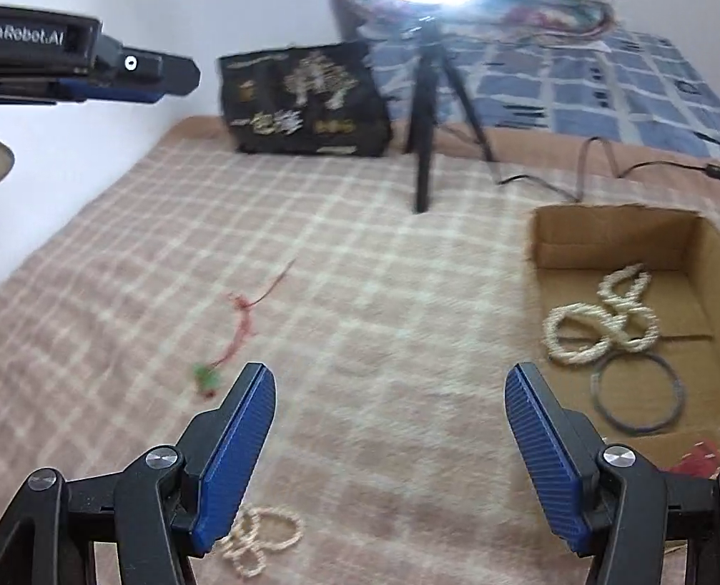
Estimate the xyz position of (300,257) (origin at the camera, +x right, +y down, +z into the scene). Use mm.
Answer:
(-57, -33, 419)

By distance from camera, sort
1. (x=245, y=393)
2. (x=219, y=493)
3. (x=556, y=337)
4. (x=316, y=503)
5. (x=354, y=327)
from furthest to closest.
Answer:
(x=354, y=327) > (x=556, y=337) > (x=316, y=503) > (x=245, y=393) > (x=219, y=493)

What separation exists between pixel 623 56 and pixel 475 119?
797mm

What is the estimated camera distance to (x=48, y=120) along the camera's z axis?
476 millimetres

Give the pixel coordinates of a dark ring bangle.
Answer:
(639, 394)

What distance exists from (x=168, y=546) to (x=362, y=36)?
1.281 metres

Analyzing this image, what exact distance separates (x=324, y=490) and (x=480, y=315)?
0.579ft

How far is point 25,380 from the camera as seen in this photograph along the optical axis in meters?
0.344

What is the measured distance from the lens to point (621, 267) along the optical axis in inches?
13.12

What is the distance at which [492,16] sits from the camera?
932 mm

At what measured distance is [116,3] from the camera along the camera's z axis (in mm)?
501

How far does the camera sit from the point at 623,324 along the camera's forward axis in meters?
0.289

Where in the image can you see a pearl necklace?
(603,317)

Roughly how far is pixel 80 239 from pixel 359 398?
449 millimetres

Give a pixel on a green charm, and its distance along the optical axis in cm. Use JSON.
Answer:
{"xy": [207, 377], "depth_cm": 32.9}

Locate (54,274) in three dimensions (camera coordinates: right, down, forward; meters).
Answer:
(-0.381, -0.013, 0.453)

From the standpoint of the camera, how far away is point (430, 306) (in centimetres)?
35.0

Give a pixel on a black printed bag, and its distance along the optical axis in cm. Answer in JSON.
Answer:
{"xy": [307, 99], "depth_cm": 52.3}

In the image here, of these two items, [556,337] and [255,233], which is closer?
[556,337]

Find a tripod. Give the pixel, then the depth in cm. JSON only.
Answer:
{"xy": [425, 124], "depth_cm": 42.7}

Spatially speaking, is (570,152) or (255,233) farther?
(570,152)

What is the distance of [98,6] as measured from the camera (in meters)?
0.474
